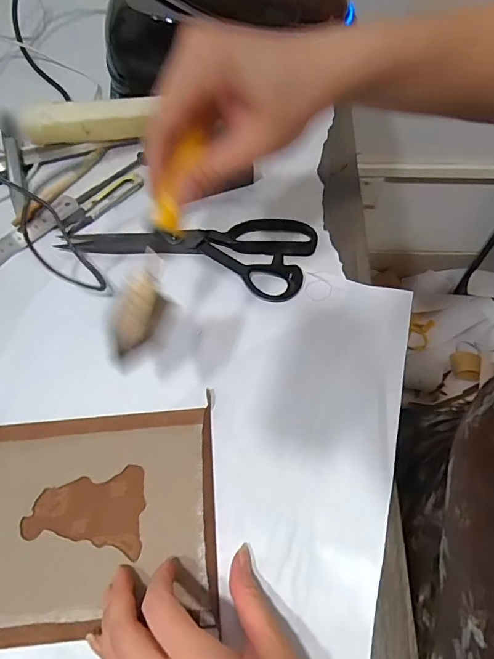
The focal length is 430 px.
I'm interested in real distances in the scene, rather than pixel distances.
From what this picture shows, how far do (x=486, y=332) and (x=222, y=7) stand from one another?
1117 millimetres

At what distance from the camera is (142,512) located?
1.046 ft

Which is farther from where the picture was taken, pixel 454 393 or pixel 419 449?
pixel 454 393

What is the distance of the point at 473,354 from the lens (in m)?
1.19

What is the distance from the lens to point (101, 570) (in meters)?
0.30

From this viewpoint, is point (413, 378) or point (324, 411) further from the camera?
point (413, 378)

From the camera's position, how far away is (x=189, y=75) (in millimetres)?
223

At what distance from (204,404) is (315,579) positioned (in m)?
0.15

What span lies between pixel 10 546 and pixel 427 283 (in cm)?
129.2

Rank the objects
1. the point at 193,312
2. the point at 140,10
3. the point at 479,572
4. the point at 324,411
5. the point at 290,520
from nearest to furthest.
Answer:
the point at 479,572 < the point at 290,520 < the point at 324,411 < the point at 193,312 < the point at 140,10

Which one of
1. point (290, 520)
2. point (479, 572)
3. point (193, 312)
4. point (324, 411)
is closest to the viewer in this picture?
point (479, 572)

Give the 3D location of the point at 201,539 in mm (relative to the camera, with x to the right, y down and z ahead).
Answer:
(-34, 153, 312)

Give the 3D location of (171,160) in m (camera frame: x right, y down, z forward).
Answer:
(-0.044, -0.099, 0.248)

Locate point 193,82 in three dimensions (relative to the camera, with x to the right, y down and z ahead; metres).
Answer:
(-0.028, -0.130, 0.224)

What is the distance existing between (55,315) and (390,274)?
1.13 meters

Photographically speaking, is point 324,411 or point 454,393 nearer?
point 324,411

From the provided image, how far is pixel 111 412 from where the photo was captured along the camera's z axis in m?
0.35

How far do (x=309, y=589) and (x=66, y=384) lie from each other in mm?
244

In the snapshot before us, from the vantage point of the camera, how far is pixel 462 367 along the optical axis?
3.815 feet

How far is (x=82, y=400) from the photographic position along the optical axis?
352mm

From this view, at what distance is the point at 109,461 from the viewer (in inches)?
13.17

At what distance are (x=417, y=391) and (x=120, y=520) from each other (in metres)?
0.99

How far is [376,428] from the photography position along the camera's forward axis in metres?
0.34
